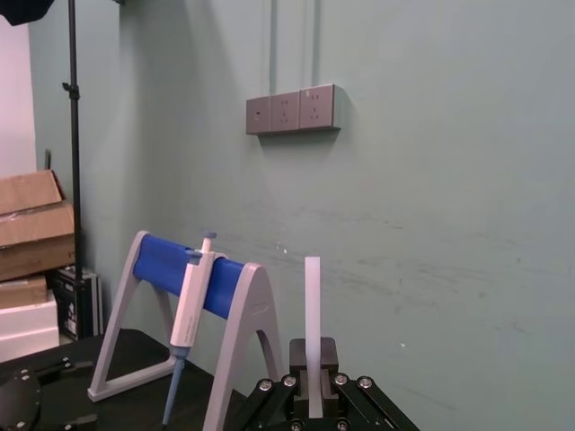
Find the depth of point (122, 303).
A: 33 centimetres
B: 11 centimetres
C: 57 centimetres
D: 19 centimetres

C: 57 centimetres

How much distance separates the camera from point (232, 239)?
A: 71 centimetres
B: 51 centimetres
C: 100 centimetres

C: 100 centimetres

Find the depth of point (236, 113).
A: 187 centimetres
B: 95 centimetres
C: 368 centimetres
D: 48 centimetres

B: 95 centimetres

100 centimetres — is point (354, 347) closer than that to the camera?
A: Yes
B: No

A: Yes

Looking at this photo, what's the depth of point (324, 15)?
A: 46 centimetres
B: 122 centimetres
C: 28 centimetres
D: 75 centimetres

D: 75 centimetres

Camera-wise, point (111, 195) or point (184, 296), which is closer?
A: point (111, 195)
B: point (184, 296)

B: point (184, 296)

